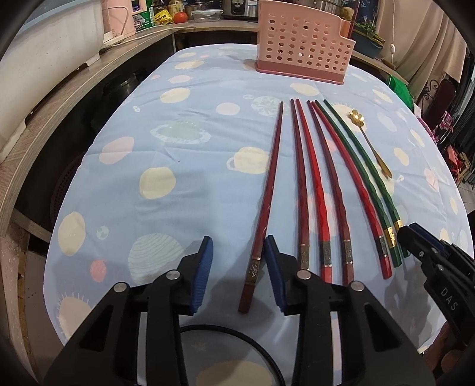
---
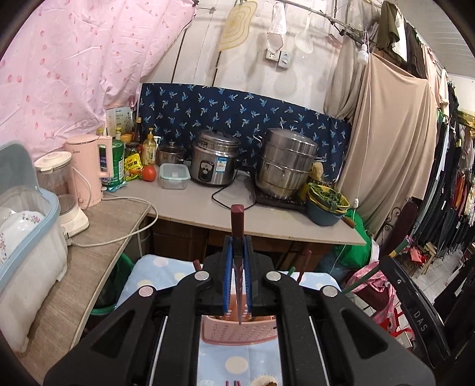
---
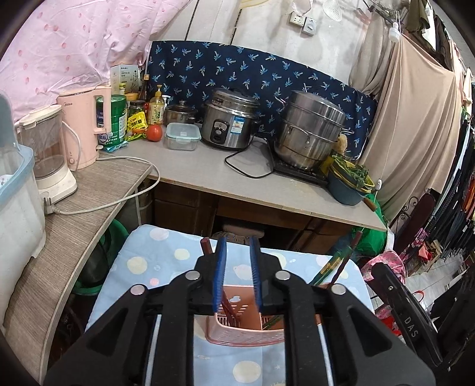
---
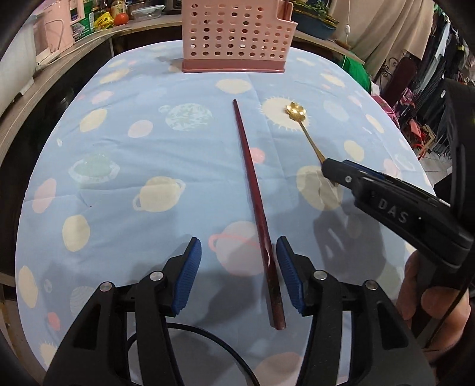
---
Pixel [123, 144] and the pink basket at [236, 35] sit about twenty-two centimetres from each other.
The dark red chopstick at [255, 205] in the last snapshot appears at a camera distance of fifteen centimetres.
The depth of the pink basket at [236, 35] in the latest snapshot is twenty centimetres.
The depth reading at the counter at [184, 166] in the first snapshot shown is sixteen centimetres.
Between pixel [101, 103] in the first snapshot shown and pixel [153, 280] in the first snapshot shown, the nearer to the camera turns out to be pixel [153, 280] in the first snapshot shown.
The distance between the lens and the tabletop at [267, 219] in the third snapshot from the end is seventy-nine centimetres.
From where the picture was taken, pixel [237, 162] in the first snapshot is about seventeen centimetres away.
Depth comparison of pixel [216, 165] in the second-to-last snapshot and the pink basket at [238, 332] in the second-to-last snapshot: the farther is pixel [216, 165] in the second-to-last snapshot.
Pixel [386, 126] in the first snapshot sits twenty-two centimetres from the camera.
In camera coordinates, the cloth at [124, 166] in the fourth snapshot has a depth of fifteen centimetres.
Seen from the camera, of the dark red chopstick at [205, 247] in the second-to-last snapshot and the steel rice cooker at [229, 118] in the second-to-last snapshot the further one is the steel rice cooker.
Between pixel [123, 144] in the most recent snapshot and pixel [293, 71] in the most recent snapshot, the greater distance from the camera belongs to pixel [293, 71] in the most recent snapshot.
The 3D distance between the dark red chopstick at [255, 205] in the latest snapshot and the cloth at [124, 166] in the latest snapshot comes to thirteen centimetres.
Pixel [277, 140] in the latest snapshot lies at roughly nineteen centimetres from the camera.
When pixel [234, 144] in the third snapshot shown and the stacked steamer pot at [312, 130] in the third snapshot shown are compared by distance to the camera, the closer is the stacked steamer pot at [312, 130] in the third snapshot shown.
